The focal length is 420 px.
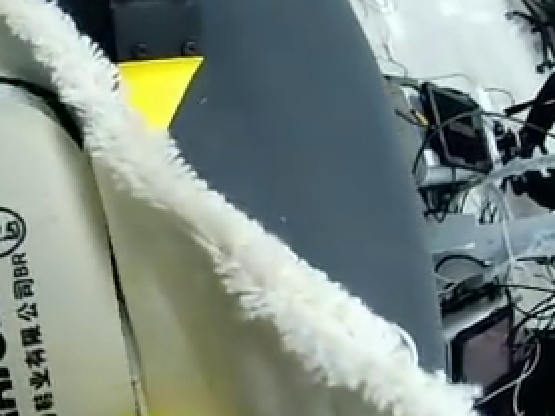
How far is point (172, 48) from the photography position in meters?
0.089

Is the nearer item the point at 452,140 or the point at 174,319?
the point at 174,319

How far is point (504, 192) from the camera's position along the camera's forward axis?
1.085 meters

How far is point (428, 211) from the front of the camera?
1.121 meters

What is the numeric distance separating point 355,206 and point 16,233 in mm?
118

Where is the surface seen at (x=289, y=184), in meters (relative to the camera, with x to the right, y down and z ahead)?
(0.004, -0.008, 0.144)

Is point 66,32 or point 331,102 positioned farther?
point 331,102

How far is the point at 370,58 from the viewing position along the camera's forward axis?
18.3 cm

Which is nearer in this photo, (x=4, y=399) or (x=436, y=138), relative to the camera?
(x=4, y=399)

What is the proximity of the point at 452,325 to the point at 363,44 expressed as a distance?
2.920 feet

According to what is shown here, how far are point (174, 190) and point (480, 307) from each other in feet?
3.606

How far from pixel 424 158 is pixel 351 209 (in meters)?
0.809

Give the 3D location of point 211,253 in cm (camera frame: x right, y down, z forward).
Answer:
(-1.1, 0.8, 7.3)

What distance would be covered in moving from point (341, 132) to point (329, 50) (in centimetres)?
3.7

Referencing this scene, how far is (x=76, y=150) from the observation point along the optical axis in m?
0.083

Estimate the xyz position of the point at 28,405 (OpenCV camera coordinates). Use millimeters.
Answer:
(-50, 41, 69)

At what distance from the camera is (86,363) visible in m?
0.078

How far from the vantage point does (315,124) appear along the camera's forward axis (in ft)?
0.512

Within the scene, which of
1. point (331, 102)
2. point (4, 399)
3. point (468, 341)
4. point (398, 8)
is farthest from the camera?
point (398, 8)

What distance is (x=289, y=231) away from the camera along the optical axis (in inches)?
5.54

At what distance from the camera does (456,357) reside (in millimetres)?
854

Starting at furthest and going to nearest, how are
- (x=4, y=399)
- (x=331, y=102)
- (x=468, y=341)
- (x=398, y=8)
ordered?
1. (x=398, y=8)
2. (x=468, y=341)
3. (x=331, y=102)
4. (x=4, y=399)

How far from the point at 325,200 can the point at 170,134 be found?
0.194 ft
